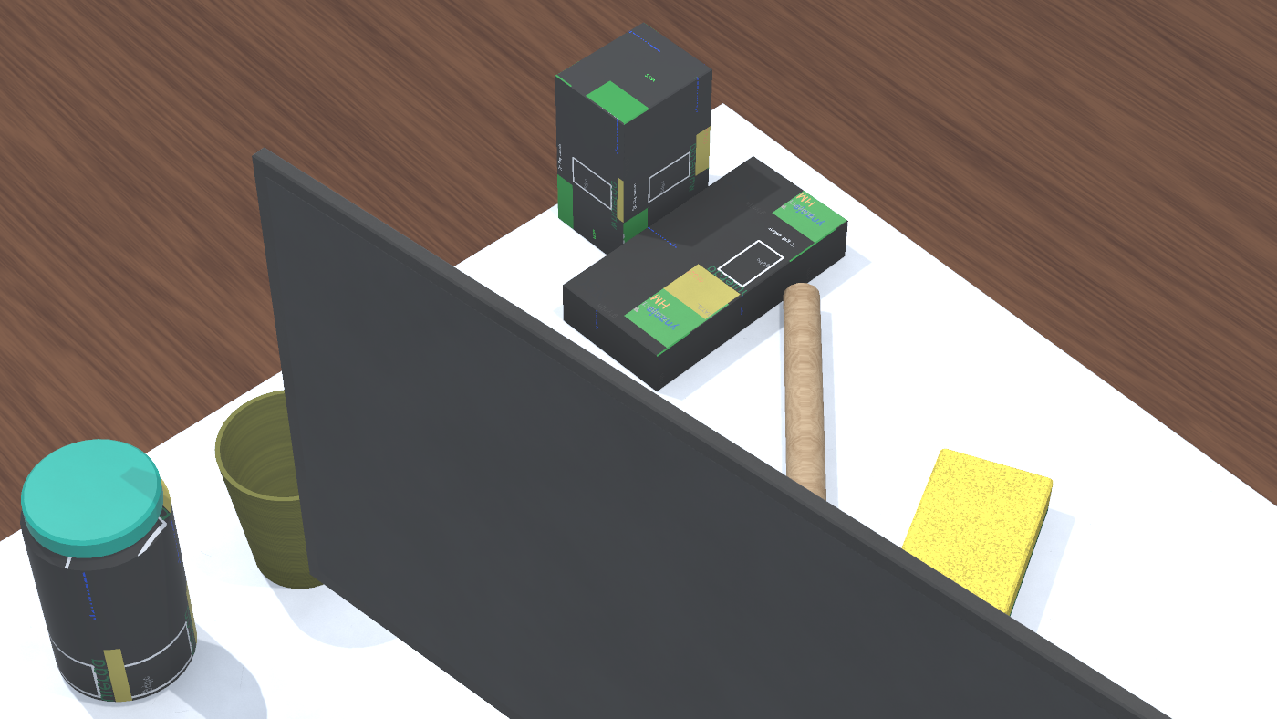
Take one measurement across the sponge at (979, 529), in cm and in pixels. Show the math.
True span ≈ 7.5 cm
Opposite edges: (917, 507), (1033, 548)
Span in the image = sqrt((1033 - 917)^2 + (548 - 507)^2) = 123 px
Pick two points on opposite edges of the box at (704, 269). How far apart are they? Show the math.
True span ≈ 9.8 cm
Opposite edges: (665, 215), (746, 327)
Span in the image = sqrt((746 - 665)^2 + (327 - 215)^2) = 138 px
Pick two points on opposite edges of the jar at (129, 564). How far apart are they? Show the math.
True span ≈ 8.3 cm
Opposite edges: (36, 588), (181, 552)
Span in the image = sqrt((181 - 36)^2 + (588 - 552)^2) = 149 px
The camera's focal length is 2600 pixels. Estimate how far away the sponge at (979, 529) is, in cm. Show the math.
Depth = focal length * true span / span in the image = 2600 * 7.5 / 123 = 158.5 cm
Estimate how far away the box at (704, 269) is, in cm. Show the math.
Depth = focal length * true span / span in the image = 2600 * 9.8 / 138 = 184.6 cm
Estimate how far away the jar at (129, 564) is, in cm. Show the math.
Depth = focal length * true span / span in the image = 2600 * 8.3 / 149 = 144.8 cm
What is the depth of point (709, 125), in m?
1.77
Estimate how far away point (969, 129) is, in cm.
299.1
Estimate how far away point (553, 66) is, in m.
3.06
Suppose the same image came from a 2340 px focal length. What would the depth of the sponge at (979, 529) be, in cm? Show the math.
Depth = focal length * true span / span in the image = 2340 * 7.5 / 123 = 142.7 cm
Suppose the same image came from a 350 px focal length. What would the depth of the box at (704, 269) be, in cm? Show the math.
Depth = focal length * true span / span in the image = 350 * 9.8 / 138 = 24.9 cm
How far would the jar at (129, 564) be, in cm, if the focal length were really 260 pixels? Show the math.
Depth = focal length * true span / span in the image = 260 * 8.3 / 149 = 14.5 cm
